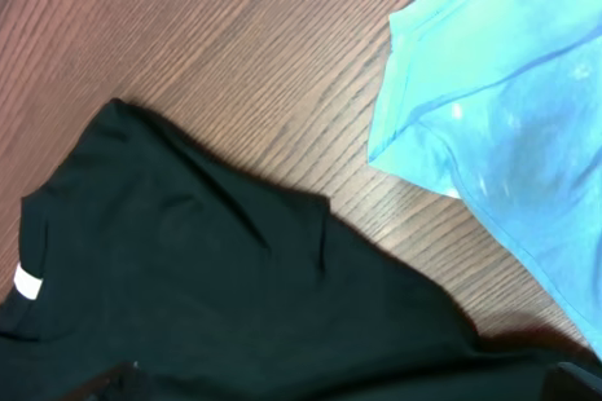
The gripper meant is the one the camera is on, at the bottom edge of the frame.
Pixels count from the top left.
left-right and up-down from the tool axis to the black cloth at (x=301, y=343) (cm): 4 to the left, 18 down
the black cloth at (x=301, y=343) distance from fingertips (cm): 30
